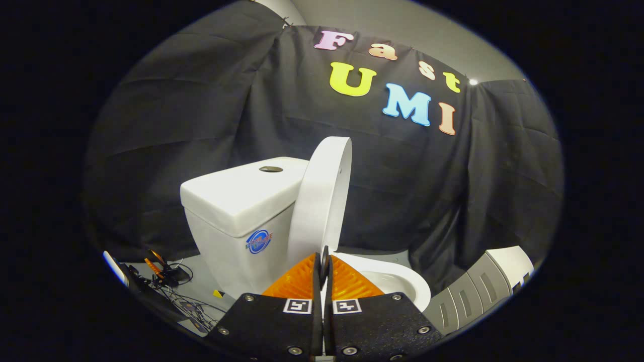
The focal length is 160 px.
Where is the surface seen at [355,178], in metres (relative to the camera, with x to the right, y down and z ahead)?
(0.176, -0.063, 0.992)

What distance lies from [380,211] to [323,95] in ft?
3.095

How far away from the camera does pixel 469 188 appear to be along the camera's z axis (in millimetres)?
815

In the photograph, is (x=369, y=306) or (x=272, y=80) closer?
(x=369, y=306)

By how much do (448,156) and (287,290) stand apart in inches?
50.63

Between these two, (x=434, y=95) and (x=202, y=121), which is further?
(x=434, y=95)

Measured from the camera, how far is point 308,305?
6.4 centimetres

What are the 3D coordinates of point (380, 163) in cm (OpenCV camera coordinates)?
(32.8, -17.1, 97.2)

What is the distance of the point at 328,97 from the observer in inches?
35.62

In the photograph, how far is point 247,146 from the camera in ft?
2.968

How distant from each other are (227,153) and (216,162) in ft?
0.308

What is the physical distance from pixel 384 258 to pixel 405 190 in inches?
21.94

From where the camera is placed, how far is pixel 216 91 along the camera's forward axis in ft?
1.983

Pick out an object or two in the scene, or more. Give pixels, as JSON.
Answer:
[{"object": "grey-and-white cabinet", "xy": [483, 286]}, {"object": "tank", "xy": [236, 201]}, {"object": "toilet lid", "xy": [322, 201]}]

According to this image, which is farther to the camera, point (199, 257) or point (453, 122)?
point (453, 122)

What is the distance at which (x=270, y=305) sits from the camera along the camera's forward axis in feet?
0.199

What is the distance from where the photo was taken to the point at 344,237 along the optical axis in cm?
107.3

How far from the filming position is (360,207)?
1026 millimetres
